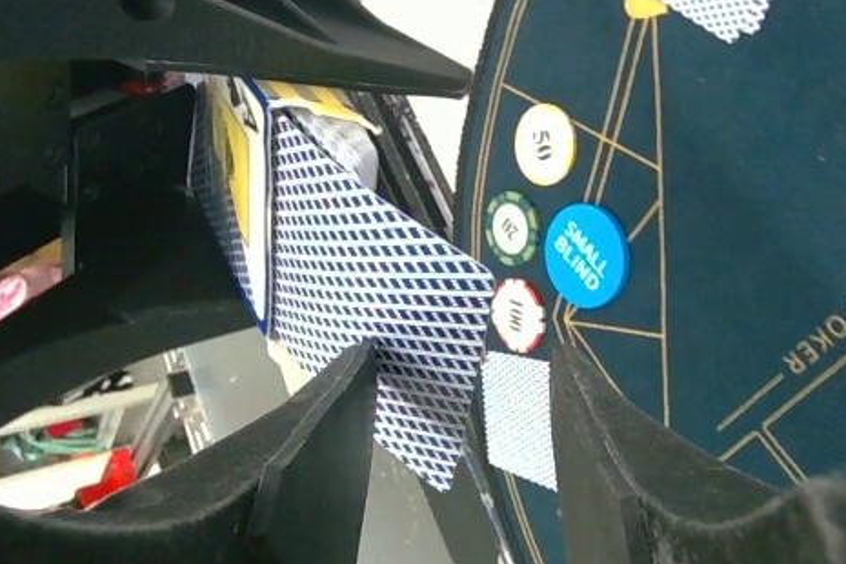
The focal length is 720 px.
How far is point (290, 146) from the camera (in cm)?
15.1
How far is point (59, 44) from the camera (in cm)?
12.8
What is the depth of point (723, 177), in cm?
29.0
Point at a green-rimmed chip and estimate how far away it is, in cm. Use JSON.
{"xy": [512, 215], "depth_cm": 38.4}
